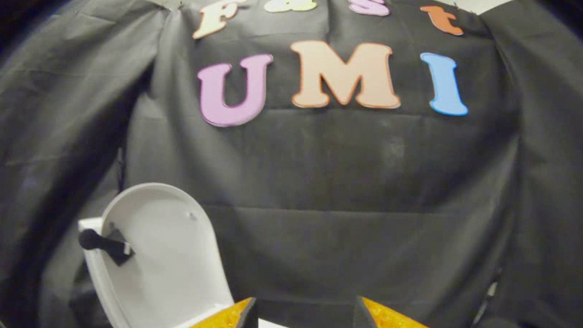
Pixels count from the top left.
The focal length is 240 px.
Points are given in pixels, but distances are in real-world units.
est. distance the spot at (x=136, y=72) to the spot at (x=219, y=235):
90.6 centimetres
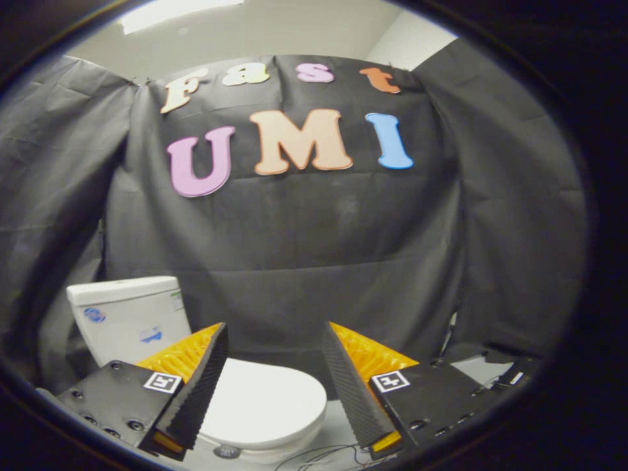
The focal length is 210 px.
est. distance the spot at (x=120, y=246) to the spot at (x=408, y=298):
121.0 centimetres
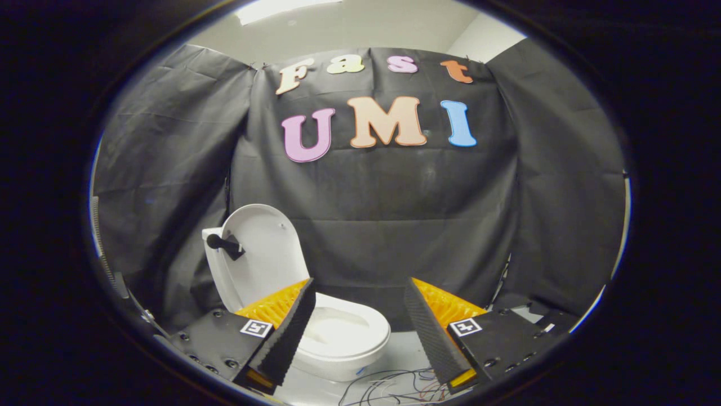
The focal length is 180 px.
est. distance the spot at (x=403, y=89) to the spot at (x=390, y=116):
20.4 centimetres
